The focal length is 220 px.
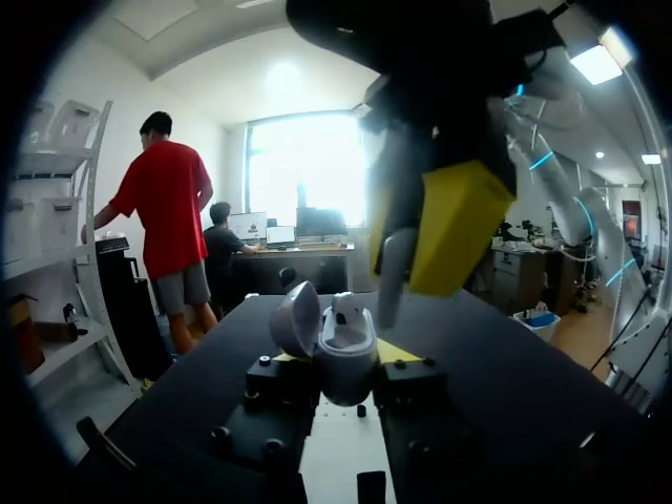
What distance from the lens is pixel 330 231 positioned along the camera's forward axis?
244.0 cm

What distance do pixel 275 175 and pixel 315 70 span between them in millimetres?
1511

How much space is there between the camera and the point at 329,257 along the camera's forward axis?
7.343 ft

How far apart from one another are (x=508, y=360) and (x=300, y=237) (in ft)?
8.042

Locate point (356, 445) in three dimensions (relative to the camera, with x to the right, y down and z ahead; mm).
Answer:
(10, 184, 156)

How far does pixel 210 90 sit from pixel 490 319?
2.979 m

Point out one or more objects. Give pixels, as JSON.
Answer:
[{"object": "earbud case", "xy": [342, 353]}]

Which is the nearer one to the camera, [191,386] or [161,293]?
[191,386]

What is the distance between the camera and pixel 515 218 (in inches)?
102.05

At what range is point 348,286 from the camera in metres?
2.211

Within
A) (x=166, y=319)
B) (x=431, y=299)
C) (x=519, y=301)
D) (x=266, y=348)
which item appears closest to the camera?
(x=266, y=348)

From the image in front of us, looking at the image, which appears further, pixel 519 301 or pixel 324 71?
pixel 324 71

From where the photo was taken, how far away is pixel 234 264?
6.457 feet

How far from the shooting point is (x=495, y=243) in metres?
1.661

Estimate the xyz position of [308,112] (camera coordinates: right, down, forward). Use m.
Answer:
(-0.521, -1.989, 2.555)

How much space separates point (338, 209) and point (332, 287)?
858 millimetres

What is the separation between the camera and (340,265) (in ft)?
7.371

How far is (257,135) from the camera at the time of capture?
105.48 inches
